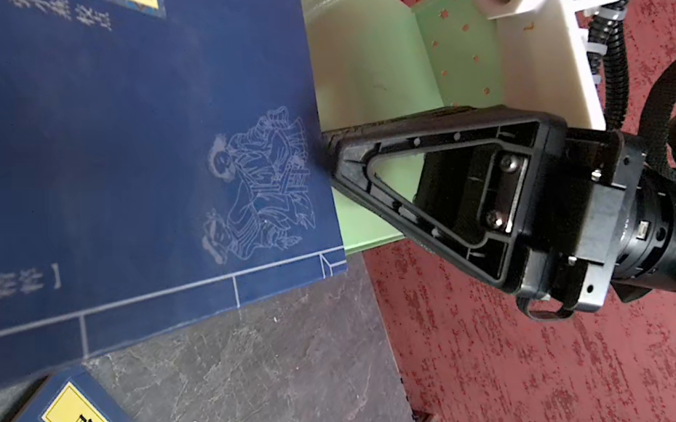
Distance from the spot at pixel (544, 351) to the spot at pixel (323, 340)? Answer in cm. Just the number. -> 36.5
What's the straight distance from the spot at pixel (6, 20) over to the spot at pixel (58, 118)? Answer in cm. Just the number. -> 2.3
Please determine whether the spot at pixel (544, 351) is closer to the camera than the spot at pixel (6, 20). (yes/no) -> No
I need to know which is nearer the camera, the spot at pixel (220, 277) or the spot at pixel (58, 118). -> spot at pixel (58, 118)
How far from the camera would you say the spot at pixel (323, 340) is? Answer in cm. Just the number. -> 68.9
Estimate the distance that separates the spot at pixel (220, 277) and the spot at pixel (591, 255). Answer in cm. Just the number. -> 13.6
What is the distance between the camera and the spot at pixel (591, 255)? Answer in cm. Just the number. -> 19.3
